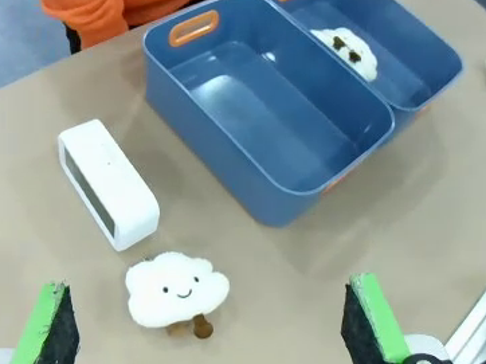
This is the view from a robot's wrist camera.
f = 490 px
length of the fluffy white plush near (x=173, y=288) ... 96 millimetres.
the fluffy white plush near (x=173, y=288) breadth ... 68 millimetres.
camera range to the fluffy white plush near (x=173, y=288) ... 451 millimetres.
